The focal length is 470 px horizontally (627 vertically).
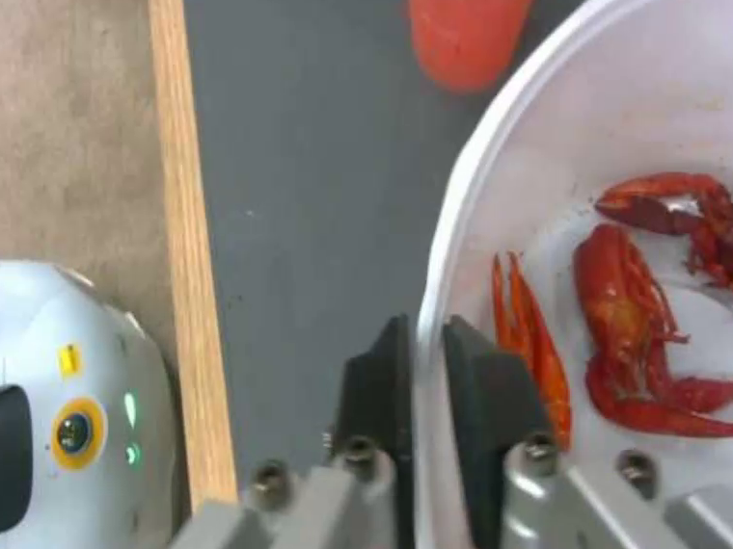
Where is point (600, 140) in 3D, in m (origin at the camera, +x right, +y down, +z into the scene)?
(0.089, -0.038, 0.175)

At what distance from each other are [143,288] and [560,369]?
1100mm

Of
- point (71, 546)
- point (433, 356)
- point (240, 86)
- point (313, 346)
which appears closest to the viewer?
point (433, 356)

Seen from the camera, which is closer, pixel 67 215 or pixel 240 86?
pixel 240 86

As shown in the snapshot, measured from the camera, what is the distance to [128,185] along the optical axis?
1.159m

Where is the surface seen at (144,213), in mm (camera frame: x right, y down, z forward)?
(-526, -108, 1141)

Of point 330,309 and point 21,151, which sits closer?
point 330,309

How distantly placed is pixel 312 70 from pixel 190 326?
0.120 m

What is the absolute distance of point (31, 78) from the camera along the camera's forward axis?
125.0cm

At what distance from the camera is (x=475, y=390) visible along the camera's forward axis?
0.341ft

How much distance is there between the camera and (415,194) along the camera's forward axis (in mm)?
238

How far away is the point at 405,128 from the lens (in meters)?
0.246

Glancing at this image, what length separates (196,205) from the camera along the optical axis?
0.250 m

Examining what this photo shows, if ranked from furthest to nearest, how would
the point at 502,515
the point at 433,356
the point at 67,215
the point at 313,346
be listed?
the point at 67,215 → the point at 313,346 → the point at 433,356 → the point at 502,515

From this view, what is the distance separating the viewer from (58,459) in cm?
75.2

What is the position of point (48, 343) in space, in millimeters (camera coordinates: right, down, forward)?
(-535, 88, 808)

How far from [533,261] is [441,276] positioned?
71 mm

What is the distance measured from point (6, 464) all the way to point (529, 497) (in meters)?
0.905

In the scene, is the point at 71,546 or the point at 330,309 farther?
the point at 71,546

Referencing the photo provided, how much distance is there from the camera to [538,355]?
0.567 feet

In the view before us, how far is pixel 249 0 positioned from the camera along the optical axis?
274 millimetres

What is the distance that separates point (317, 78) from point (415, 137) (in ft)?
0.194

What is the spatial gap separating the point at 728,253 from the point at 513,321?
0.307 feet
